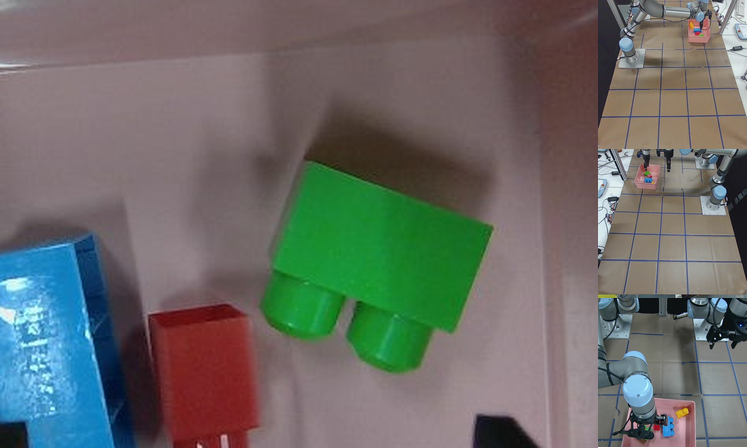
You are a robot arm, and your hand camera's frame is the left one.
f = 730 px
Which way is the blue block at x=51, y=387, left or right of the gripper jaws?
Left.
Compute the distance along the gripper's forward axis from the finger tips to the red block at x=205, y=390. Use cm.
8.1 cm.
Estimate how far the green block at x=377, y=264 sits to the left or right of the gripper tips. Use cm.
Right: 4.8 cm.
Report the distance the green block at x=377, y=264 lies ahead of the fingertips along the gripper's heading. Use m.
0.081 m.
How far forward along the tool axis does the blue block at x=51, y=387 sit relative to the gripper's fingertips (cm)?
8.2 cm.
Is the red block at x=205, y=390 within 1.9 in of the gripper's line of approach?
Yes.
